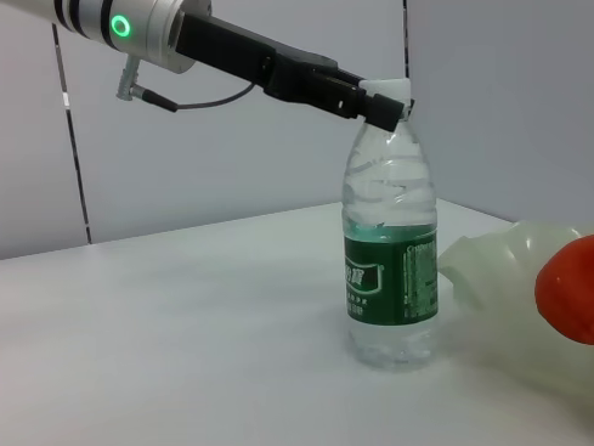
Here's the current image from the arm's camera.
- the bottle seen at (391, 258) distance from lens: 17.3in
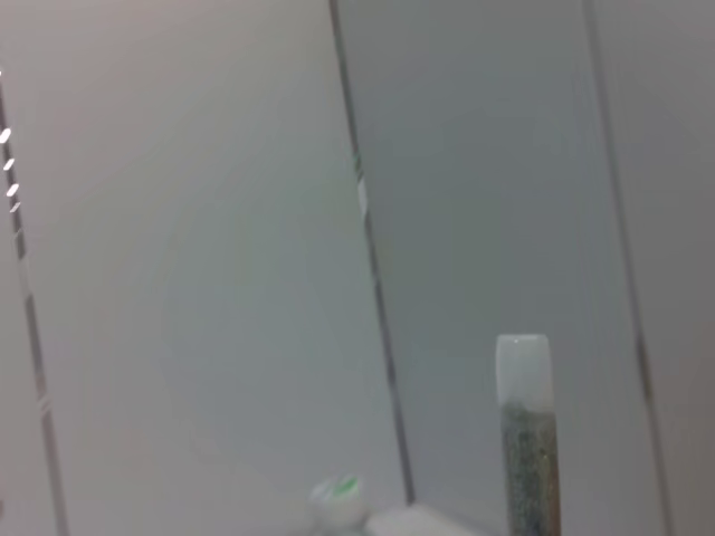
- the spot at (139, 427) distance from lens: 30.1in
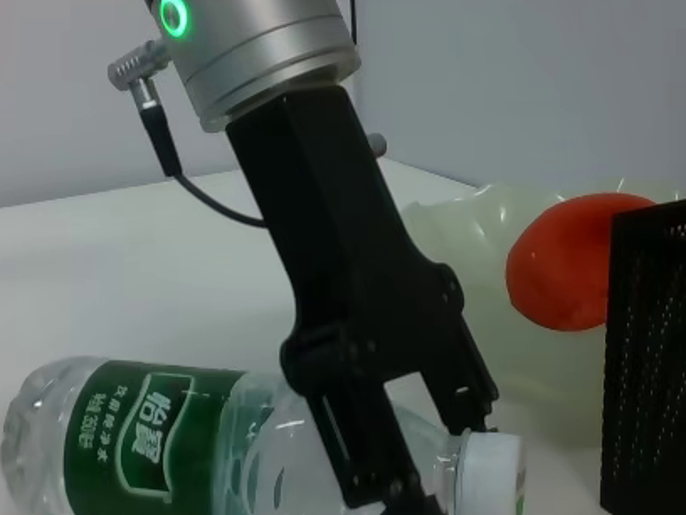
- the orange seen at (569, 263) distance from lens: 19.2in
